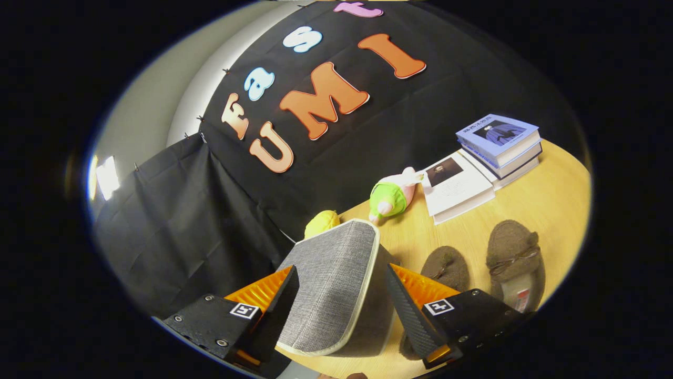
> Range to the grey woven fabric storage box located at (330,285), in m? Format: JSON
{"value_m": 0.166}
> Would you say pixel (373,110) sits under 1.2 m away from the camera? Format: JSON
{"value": true}
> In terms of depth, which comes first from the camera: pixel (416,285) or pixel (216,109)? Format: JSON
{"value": "pixel (416,285)"}
